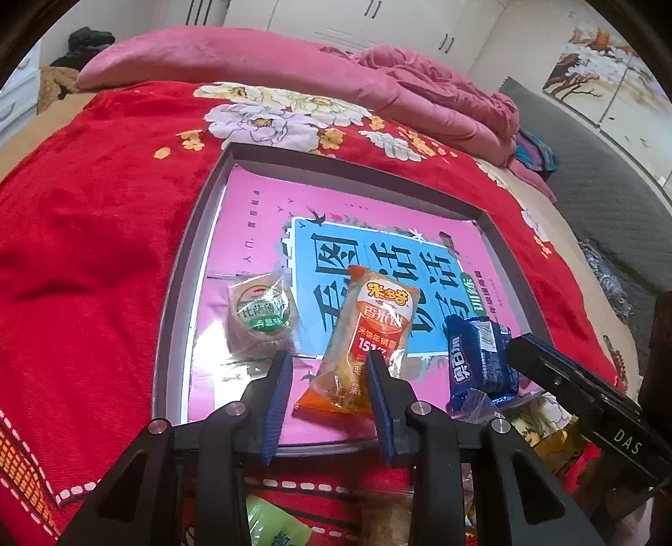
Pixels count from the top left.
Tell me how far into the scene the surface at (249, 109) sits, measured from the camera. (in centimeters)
29.3 centimeters
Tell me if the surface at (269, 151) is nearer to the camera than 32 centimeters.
Yes
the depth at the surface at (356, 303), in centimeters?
14.8 centimeters
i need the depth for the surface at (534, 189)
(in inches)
40.4 inches
